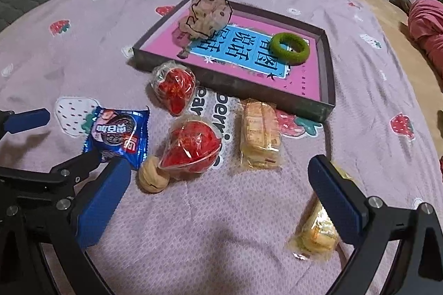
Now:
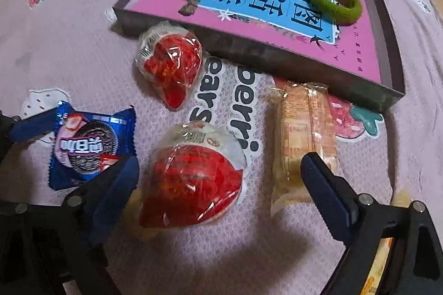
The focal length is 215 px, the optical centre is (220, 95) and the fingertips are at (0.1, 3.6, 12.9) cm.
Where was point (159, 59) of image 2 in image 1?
[169, 82]
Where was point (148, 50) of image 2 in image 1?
[162, 77]
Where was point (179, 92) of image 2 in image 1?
[181, 103]
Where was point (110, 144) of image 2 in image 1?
[131, 128]
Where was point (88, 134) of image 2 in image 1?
[117, 122]
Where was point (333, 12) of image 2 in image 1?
[286, 56]
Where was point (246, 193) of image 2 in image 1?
[222, 162]
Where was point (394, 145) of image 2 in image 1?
[330, 142]
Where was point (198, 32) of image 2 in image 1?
[192, 69]
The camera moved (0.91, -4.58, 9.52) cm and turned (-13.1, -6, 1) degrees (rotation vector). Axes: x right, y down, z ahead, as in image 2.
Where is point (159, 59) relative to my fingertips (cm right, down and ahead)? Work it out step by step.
Same point in image 1: (169, 82)
Lens distortion: small
With the camera's turn undone = (169, 82) rotated by (13.1, 6, -1) degrees = (190, 33)
Shift in x = 190 - 159 = 31 px
Pixels from centre = 190 - 220 = -30 px
Depth = (focal length * move right - pixels from centre * move ahead) / shift = (215 * 0.91 - (-30) * 9.52) / 31 = (195.65 - (-285.6)) / 31 = 481.25 / 31 = 15.5 cm
Right of the camera: about -4.6 cm
Down from the camera: about -2.7 cm
From the fingertips = (right, down, depth) - fingertips = (-4.6, -2.7, 15.5) - (0.1, 3.6, 12.9) = (-4.7, -6.3, 2.6) cm
Would closing now pinch that exact spot? no
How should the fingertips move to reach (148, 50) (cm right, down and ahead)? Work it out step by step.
Same point in image 1: (162, 77)
Lens distortion: small
With the camera's turn undone = (162, 77) rotated by (13.1, 6, -1) degrees = (183, 27)
Shift in x = 183 - 148 = 35 px
Pixels from centre = 183 - 220 = -37 px
Depth = (focal length * move right - pixels from centre * move ahead) / shift = (215 * 0.91 - (-37) * 9.52) / 35 = (195.65 - (-352.24)) / 35 = 547.89 / 35 = 15.7 cm
Right of the camera: about -5.6 cm
Down from the camera: about -3.5 cm
From the fingertips = (right, down, depth) - fingertips = (-5.6, -3.5, 15.7) - (0.1, 3.6, 12.9) = (-5.7, -7.1, 2.8) cm
Would closing now pinch that exact spot? no
